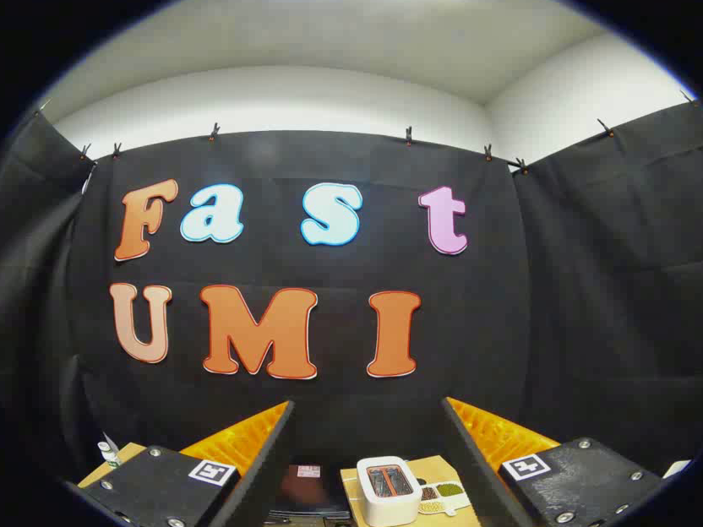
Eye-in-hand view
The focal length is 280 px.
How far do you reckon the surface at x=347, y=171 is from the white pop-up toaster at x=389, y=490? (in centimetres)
103.0 centimeters.
